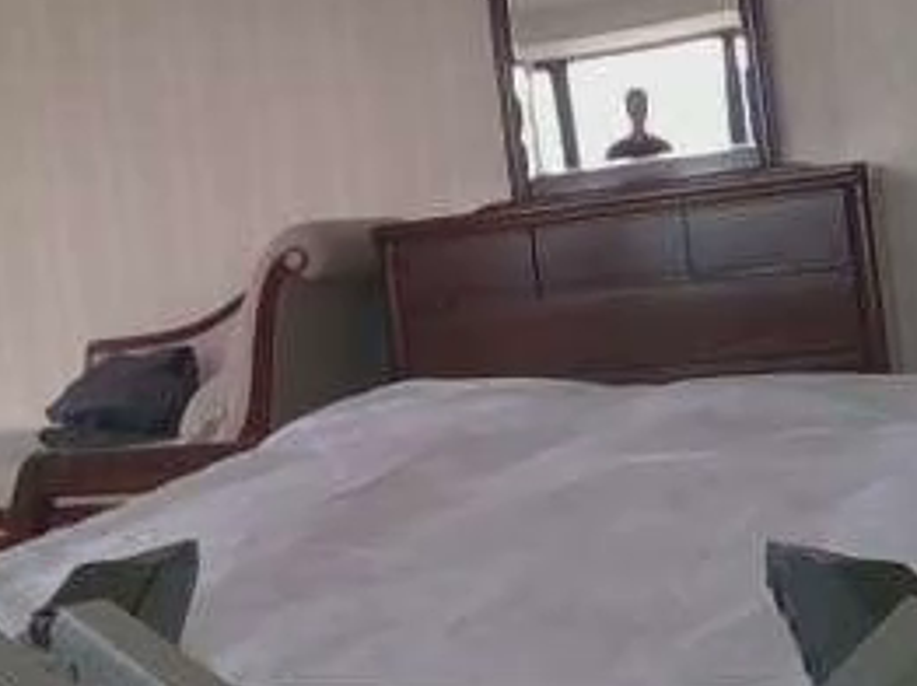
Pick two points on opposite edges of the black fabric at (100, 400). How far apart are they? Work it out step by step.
Physical size ~ 39.4 cm
Edges: (50, 405), (193, 391)
Apparent size = sqrt((193 - 50)**2 + (405 - 391)**2) = 144 px
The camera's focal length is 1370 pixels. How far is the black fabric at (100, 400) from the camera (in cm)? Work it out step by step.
Distance from the camera = focal length * physical size / apparent size = 1370 * 39.4 / 144 = 374.8 cm
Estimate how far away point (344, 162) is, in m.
3.942
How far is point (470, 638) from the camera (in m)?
0.676
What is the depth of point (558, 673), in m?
0.607
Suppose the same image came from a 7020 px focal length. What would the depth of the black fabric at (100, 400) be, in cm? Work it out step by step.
Distance from the camera = focal length * physical size / apparent size = 7020 * 39.4 / 144 = 1920.8 cm
